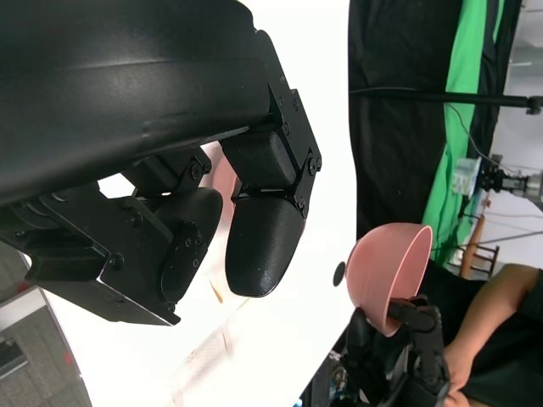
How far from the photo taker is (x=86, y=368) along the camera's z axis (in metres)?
0.299

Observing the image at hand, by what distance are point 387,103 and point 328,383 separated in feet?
3.984

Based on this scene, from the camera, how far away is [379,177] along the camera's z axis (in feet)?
3.355

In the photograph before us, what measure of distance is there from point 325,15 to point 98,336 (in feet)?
1.613

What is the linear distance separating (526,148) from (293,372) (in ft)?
6.208

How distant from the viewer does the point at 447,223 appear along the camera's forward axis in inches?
45.22

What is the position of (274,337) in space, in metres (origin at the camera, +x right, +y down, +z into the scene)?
(-0.003, 0.229, 0.572)

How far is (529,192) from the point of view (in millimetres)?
1205

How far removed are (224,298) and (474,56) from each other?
2.622 feet

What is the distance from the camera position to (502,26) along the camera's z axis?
1.005 metres

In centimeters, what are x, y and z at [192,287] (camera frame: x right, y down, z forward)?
(-9.7, 9.7, 38.7)

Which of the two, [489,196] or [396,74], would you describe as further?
[489,196]

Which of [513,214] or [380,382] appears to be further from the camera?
[513,214]

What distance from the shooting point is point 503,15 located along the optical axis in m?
0.976

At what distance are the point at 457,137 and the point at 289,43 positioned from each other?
0.678m

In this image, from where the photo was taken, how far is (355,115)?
97.3 cm

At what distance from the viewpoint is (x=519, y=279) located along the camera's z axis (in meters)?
0.822

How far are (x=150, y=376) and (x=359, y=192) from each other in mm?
866

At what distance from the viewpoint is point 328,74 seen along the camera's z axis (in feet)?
1.728

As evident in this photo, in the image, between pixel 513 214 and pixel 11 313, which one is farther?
pixel 513 214

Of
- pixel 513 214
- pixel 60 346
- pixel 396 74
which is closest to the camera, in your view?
pixel 396 74

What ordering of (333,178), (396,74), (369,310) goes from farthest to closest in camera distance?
(396,74), (333,178), (369,310)

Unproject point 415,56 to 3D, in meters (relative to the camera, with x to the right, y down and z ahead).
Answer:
(0.333, -0.353, 0.799)
